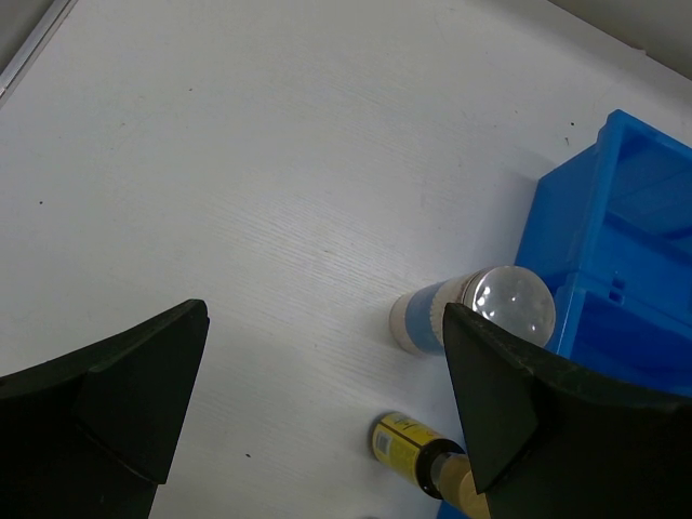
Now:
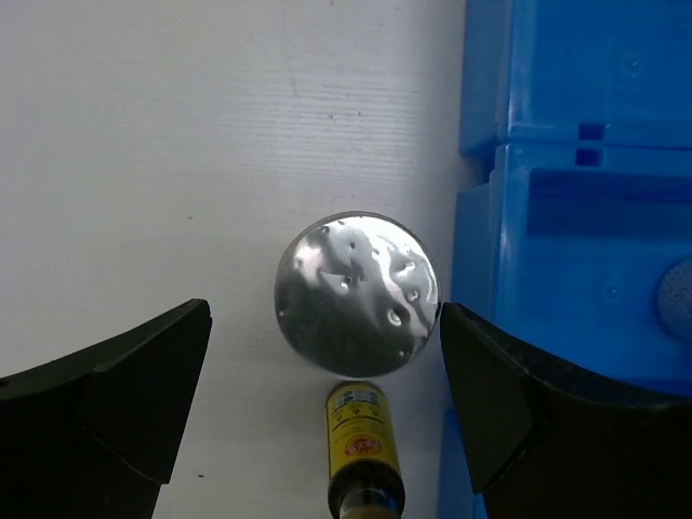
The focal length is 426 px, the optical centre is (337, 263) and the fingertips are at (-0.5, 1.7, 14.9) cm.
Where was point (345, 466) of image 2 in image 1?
[432, 440]
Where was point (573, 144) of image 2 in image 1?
[609, 286]
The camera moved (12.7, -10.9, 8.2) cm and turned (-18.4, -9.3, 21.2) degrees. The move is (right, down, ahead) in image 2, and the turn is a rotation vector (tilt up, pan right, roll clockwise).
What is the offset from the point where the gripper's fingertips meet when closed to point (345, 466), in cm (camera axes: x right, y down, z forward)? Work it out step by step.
Same point in image 1: (432, 440)
Lens distortion: small
With the camera's turn undone = (432, 440) rotated by (18.4, 9.3, -21.2) degrees = (532, 245)
Parallax in y = 245 - 466 = -221 px
Pixels from centre = 245 - 263 = -18 px
Depth = (focal length * move down - pixels from centre * move ahead) / parallax = (426 * (-10.9) - (-18) * 8.2) / (-221) = (-4643.4 - (-147.6)) / (-221) = -4495.8 / (-221) = 20.3 cm
Right of the camera = (x - centre x) * depth / focal length = (345 - 337) * 20.3 / 426 = 0.4 cm
Down from the camera = (y - centre y) * depth / focal length = (466 - 263) * 20.3 / 426 = 9.7 cm
From the fingertips = (right, down, depth) - fingertips = (0.4, 9.7, 20.3) - (-0.5, 1.7, 14.9) = (0.9, 8.0, 5.4) cm
Would the fingertips close on that exact spot? no
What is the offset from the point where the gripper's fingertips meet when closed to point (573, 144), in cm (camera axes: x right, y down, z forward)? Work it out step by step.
Same point in image 1: (609, 286)
Lens distortion: small
With the camera's turn undone = (609, 286) rotated by (18.4, 9.3, -21.2) degrees = (705, 3)
Parallax in y = 3 - 144 = -141 px
Pixels from centre = 3 - 263 = -260 px
Depth = (focal length * move down - pixels from centre * move ahead) / parallax = (426 * (-10.9) - (-260) * 8.2) / (-141) = (-4643.4 - (-2132)) / (-141) = -2511.4 / (-141) = 17.8 cm
Right of the camera = (x - centre x) * depth / focal length = (573 - 337) * 17.8 / 426 = 9.9 cm
Down from the camera = (y - centre y) * depth / focal length = (144 - 263) * 17.8 / 426 = -5.0 cm
From the fingertips = (right, down, depth) - fingertips = (9.9, -5.0, 17.8) - (-0.5, 1.7, 14.9) = (10.4, -6.7, 2.9) cm
Would the fingertips close on that exact spot? no
